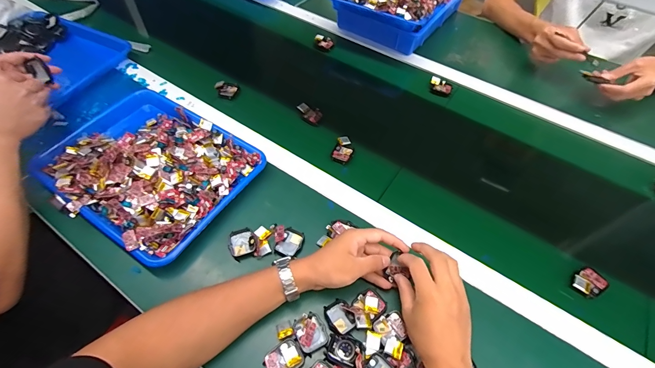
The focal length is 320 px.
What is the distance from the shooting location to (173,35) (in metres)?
1.52

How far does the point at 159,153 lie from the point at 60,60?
42.0 centimetres

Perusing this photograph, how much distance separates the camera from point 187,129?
0.58 metres

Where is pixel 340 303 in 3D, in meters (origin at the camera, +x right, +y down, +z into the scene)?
(0.017, 0.164, 0.439)

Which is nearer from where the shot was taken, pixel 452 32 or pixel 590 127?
pixel 590 127

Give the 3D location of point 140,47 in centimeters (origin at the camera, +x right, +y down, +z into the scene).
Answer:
(-43.1, -31.5, 73.6)

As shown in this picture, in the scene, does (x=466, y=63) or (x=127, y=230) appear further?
(x=466, y=63)

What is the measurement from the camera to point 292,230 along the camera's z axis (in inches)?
19.52

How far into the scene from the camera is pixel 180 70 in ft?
3.48

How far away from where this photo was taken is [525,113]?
701 mm

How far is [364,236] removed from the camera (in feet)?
1.40

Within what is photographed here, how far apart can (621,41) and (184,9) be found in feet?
5.32

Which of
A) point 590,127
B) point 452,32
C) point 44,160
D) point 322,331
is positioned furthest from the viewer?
point 452,32

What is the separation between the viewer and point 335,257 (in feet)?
1.34

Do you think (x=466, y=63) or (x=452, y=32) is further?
(x=452, y=32)

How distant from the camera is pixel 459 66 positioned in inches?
30.21

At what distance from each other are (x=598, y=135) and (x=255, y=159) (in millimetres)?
686

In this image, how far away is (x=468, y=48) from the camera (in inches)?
32.12

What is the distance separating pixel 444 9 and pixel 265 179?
63.7cm

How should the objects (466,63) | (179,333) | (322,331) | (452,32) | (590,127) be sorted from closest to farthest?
(179,333)
(322,331)
(590,127)
(466,63)
(452,32)

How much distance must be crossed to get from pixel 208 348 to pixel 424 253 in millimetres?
286

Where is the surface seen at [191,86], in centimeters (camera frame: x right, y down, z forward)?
(-48.1, -34.3, 112.4)

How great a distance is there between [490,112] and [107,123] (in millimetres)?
784
